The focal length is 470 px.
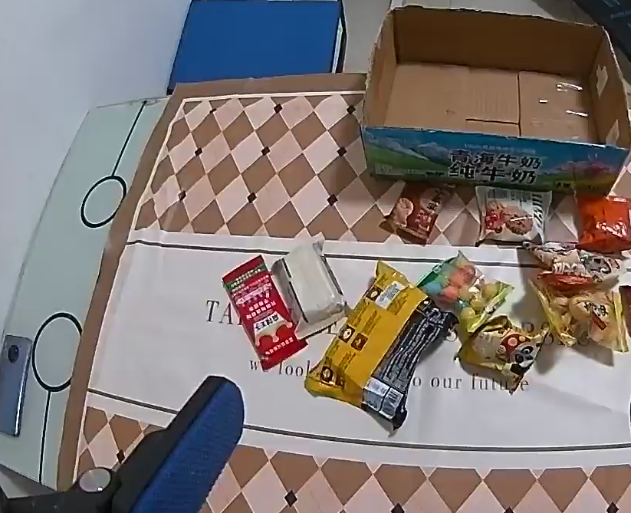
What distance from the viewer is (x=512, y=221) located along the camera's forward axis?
0.540 m

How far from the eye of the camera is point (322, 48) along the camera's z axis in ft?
3.652

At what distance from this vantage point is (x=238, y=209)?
661 mm

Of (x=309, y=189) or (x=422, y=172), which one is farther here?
(x=309, y=189)

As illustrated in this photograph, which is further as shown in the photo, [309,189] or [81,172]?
[81,172]

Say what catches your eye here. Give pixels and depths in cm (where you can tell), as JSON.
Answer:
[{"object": "long yellow bag", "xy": [368, 337], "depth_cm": 50.2}, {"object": "glass tabletop", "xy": [48, 256]}]

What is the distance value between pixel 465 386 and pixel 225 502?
0.312 meters

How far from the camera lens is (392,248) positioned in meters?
0.583

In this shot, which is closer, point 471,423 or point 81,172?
point 471,423

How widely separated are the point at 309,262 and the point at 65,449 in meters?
0.443

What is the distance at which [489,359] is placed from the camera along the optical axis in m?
0.469

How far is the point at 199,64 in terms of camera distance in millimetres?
1133

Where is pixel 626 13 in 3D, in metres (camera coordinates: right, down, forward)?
(1.206, -1.010, 1.418)

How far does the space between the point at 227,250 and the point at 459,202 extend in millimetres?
317

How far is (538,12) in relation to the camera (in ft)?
5.781

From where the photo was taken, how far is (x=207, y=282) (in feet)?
2.036

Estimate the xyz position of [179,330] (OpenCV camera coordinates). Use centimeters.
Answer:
(-18.3, 9.5, 59.9)

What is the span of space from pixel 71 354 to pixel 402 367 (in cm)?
48.2
